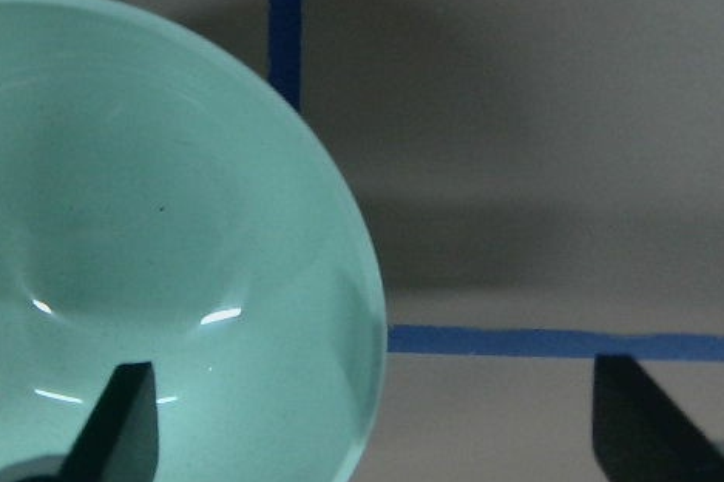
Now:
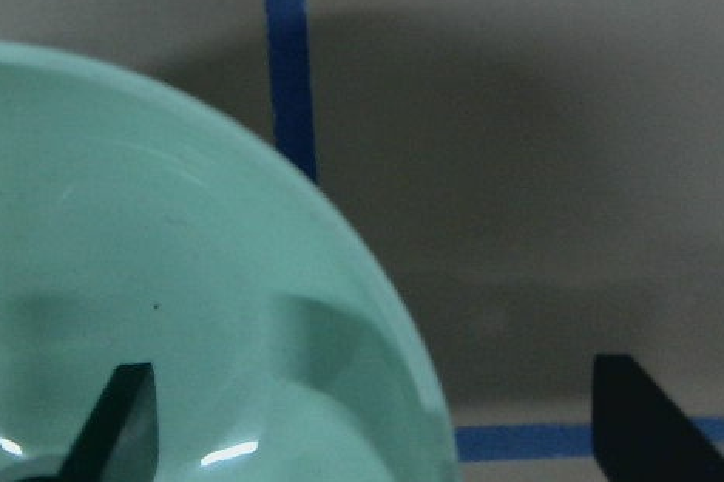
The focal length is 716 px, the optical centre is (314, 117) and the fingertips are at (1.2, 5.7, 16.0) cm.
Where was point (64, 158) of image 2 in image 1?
[98, 83]
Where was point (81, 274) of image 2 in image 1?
[103, 178]
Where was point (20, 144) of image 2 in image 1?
[68, 68]
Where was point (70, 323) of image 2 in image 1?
[91, 216]
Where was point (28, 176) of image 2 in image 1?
[67, 97]
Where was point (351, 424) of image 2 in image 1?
[312, 310]
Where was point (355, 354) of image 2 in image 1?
[320, 257]
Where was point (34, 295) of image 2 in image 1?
[69, 192]
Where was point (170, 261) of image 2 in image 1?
[179, 173]
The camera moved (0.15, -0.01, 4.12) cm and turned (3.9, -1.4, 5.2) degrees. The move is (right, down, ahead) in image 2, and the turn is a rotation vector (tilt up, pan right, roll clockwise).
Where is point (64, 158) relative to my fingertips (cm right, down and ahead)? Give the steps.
In image 1: (98, 83)
Lens distortion: small
With the camera's turn undone = (98, 83) rotated by (-3.9, 1.4, -5.2) degrees = (117, 151)
Shift in x = 117 - 64 = 53 px
Pixels from centre = 117 - 314 = -197 px
Depth = (focal length * move right - pixels from centre * move ahead) / shift = (716 * 0.15 - (-197) * 4.12) / 53 = (107.4 - (-811.64)) / 53 = 919.04 / 53 = 17.3 cm
Right of the camera = (x - centre x) * depth / focal length = (64 - 314) * 17.3 / 716 = -6.0 cm
Down from the camera = (y - centre y) * depth / focal length = (158 - 117) * 17.3 / 716 = 1.0 cm
Offset = (right, down, depth) - fingertips = (-6.0, 1.0, 17.3) - (1.2, 5.7, 16.0) = (-7.2, -4.7, 1.3) cm
If I closed now, would that point be between the fingertips? no
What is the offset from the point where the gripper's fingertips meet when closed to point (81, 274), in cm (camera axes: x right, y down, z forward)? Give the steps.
In image 1: (103, 178)
Lens distortion: small
With the camera's turn undone = (103, 178) rotated by (-3.9, 1.4, -5.2) degrees = (129, 245)
Shift in x = 129 - 81 = 48 px
Pixels from centre = 129 - 314 = -185 px
Depth = (focal length * move right - pixels from centre * move ahead) / shift = (716 * 0.15 - (-185) * 4.12) / 48 = (107.4 - (-762.2)) / 48 = 869.6 / 48 = 18.1 cm
Right of the camera = (x - centre x) * depth / focal length = (81 - 314) * 18.1 / 716 = -5.9 cm
Down from the camera = (y - centre y) * depth / focal length = (274 - 117) * 18.1 / 716 = 4.0 cm
Offset = (right, down, depth) - fingertips = (-5.9, 4.0, 18.1) - (1.2, 5.7, 16.0) = (-7.1, -1.7, 2.1) cm
If I closed now, would that point be between the fingertips? no
